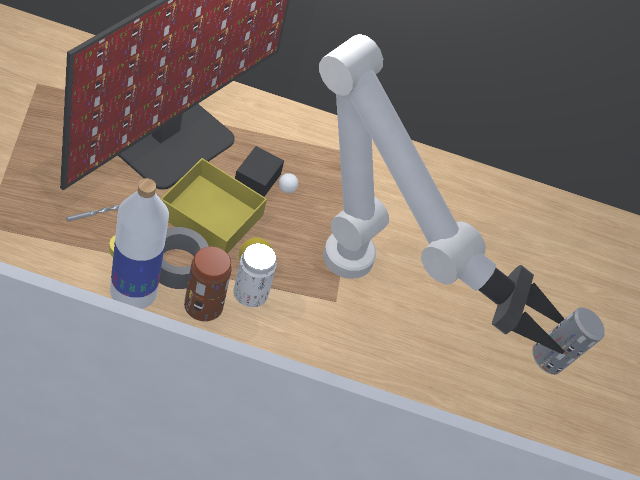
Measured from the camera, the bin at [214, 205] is 2.75m away.
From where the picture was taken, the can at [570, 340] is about 2.38m away.
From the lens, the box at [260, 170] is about 2.77m away.
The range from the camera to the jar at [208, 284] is 2.49m.
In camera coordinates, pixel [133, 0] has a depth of 3.08m.
